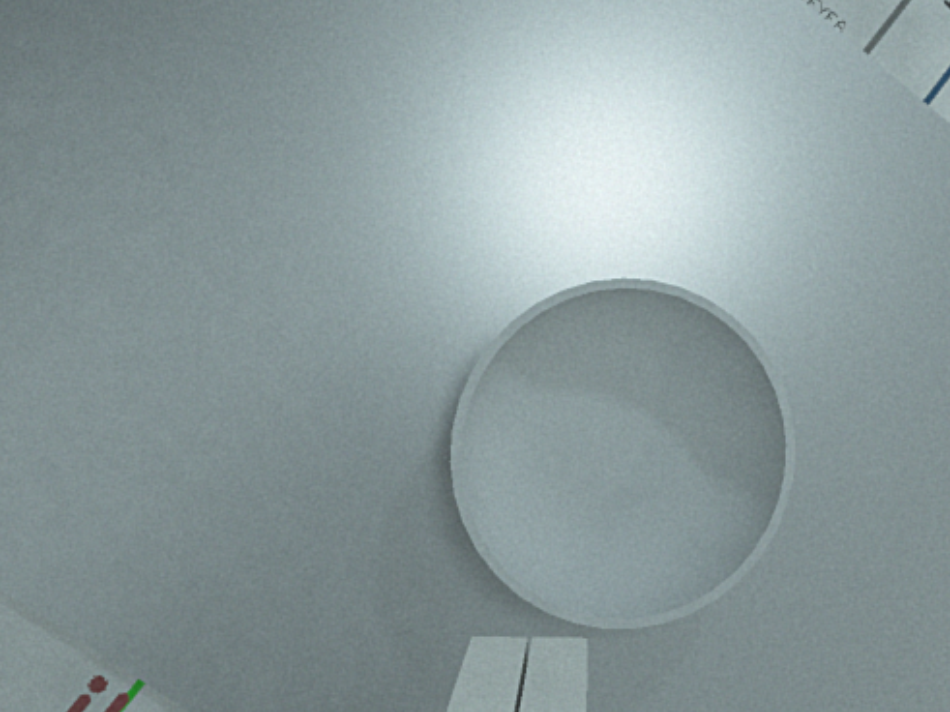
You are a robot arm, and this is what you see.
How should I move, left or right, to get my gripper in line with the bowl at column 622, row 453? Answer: right
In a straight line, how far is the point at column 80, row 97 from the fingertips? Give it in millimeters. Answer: 223mm
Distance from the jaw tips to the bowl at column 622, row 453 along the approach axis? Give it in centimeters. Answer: 12.8cm
